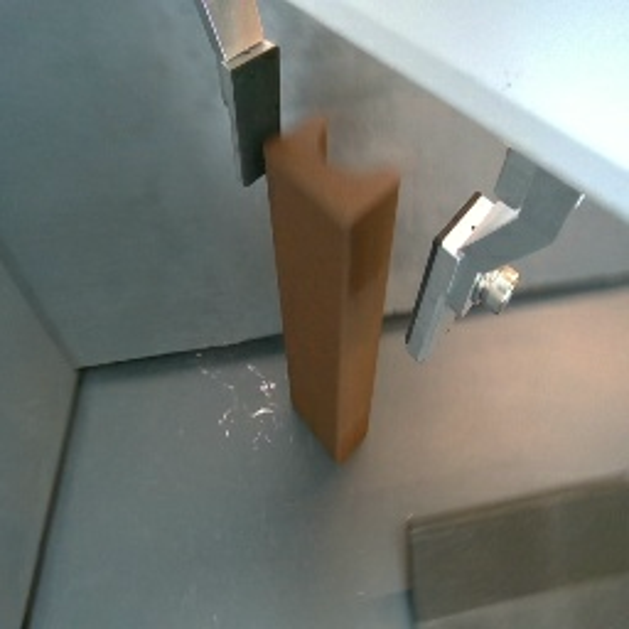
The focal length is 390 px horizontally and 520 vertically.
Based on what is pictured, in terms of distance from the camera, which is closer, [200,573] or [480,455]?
[200,573]

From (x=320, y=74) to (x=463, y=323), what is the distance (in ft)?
0.57

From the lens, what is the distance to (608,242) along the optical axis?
297 millimetres

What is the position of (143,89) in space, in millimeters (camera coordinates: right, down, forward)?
(-113, -118, 264)

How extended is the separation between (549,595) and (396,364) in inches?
5.14

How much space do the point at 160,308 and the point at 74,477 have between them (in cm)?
9.8

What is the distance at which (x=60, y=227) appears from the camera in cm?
26.6

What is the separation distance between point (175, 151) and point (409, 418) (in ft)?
0.69

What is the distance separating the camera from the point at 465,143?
0.28 metres

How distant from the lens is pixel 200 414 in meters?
0.27

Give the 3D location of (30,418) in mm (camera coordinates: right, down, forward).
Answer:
(-174, 48, 239)

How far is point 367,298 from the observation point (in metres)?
0.16

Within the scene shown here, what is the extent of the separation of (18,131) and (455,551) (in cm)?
33.6

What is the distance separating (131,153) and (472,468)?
276mm

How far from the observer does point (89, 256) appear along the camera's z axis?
10.59 inches

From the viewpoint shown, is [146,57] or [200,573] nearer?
[200,573]

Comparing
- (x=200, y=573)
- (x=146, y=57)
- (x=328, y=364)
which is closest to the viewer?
(x=328, y=364)

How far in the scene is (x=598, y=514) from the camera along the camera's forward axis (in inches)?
7.68

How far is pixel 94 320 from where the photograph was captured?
0.27m

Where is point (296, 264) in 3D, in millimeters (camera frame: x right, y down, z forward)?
(-5, -17, 168)

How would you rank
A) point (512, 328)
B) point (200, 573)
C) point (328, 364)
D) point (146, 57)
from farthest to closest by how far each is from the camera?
point (512, 328) → point (146, 57) → point (200, 573) → point (328, 364)

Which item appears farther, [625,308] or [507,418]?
[625,308]

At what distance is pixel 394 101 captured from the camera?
277 millimetres
